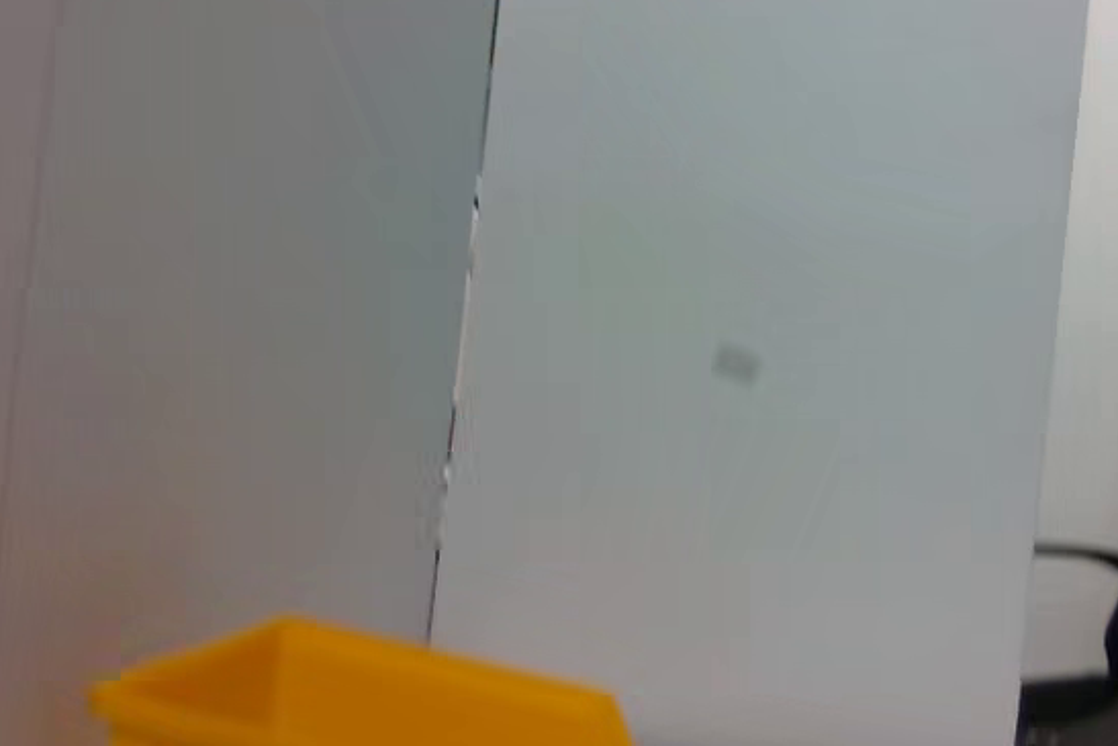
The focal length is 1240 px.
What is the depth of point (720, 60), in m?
0.860
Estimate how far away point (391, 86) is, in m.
0.775
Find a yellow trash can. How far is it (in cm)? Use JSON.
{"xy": [364, 695], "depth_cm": 61.2}
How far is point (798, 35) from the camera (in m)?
0.848
